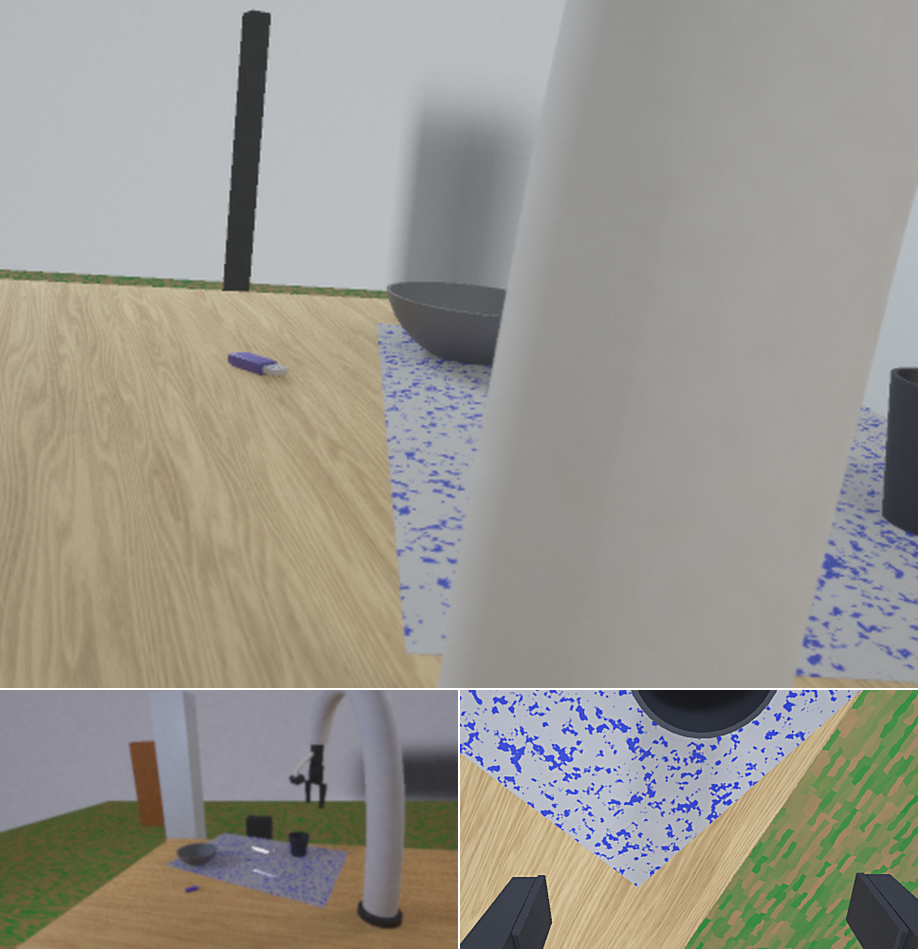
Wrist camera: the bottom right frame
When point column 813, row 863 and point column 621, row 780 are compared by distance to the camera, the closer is point column 621, row 780.
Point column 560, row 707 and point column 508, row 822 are 9.7 cm apart.
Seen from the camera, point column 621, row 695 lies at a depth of 25.8 cm.
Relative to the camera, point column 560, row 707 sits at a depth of 25.7 cm.
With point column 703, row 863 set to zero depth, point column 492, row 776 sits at -5.3 cm.
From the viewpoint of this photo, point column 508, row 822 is 29.2 cm away.
